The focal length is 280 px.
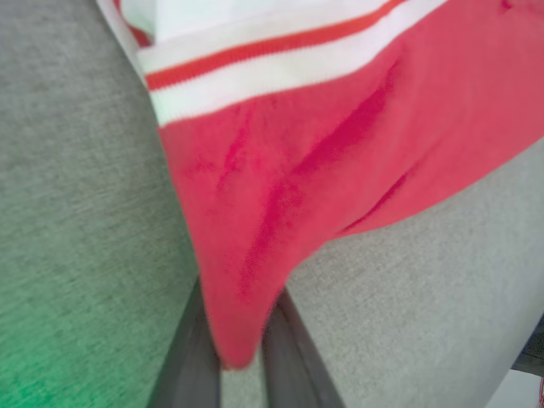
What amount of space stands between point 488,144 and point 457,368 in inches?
5.31

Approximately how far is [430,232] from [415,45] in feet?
0.29

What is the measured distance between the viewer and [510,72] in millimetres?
178

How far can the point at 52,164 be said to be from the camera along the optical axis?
0.242ft

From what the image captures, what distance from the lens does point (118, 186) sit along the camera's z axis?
8.2 cm

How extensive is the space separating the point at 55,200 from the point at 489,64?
22.5 cm

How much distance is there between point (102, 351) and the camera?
8.1 centimetres

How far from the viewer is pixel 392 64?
121 millimetres

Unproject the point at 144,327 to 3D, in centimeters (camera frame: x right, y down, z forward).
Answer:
(-4.1, 4.0, 8.7)

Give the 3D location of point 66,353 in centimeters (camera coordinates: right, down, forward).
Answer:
(-6.1, 4.5, 7.6)

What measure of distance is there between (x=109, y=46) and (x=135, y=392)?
11.1 cm

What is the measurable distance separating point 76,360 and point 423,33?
18.0 centimetres

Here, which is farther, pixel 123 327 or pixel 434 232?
pixel 434 232

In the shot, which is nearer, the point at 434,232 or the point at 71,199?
the point at 71,199

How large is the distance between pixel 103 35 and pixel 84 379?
10.7cm

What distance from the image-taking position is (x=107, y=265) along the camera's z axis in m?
0.08

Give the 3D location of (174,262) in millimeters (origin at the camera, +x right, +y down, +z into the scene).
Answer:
(-32, 19, 90)

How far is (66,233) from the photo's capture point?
0.249 ft

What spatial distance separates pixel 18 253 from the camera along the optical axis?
0.07m

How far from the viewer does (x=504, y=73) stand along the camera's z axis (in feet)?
0.57

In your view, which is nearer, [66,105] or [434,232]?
[66,105]
